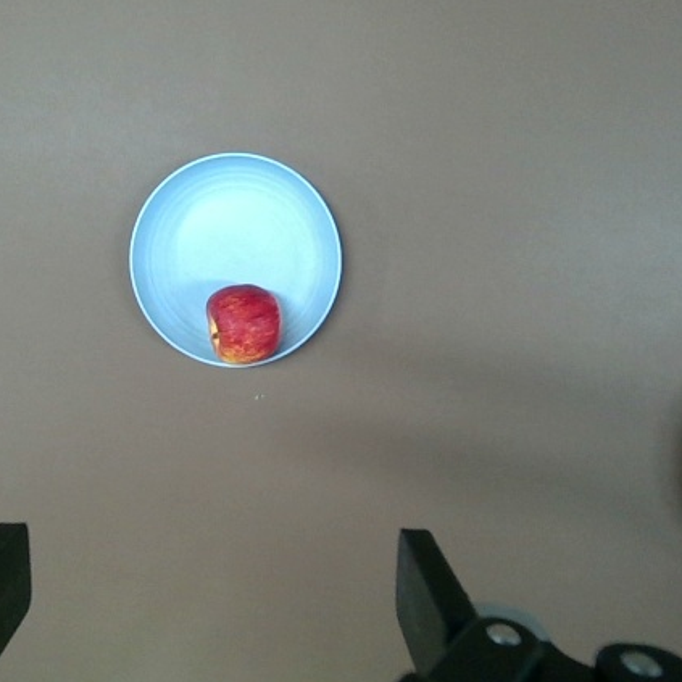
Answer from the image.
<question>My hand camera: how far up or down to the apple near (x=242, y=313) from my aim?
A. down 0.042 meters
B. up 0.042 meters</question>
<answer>B</answer>
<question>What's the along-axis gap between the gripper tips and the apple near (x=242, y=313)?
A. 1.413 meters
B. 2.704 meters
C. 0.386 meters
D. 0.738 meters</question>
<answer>C</answer>
